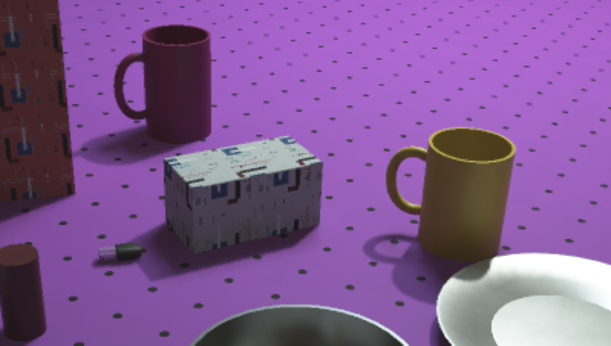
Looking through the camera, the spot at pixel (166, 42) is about 1072 mm away.
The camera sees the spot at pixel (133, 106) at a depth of 1146 mm.
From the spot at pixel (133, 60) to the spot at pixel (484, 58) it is 558 mm.
